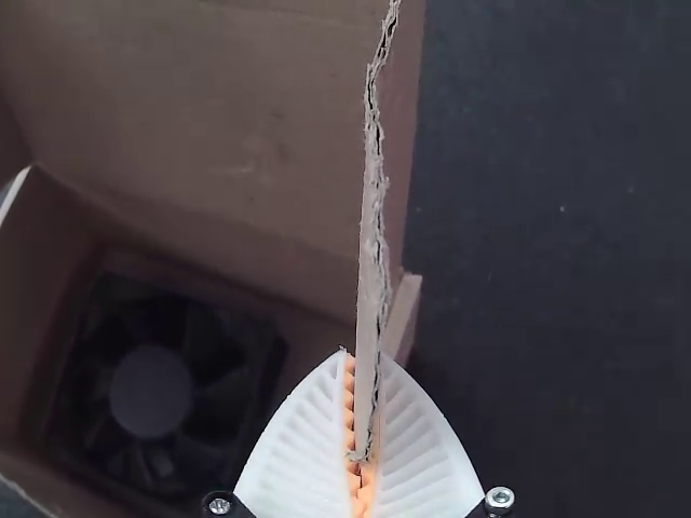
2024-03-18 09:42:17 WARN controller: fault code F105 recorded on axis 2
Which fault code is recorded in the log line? The recorded fault code is F105.
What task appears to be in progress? Gripping a box flap, perhaps to close it.
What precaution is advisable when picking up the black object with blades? Hold it by its outer frame.
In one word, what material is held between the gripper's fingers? Cardboard
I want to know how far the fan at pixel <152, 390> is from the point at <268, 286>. Around 7.1 centimetres.
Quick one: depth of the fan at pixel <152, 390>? Around 24.4 centimetres.
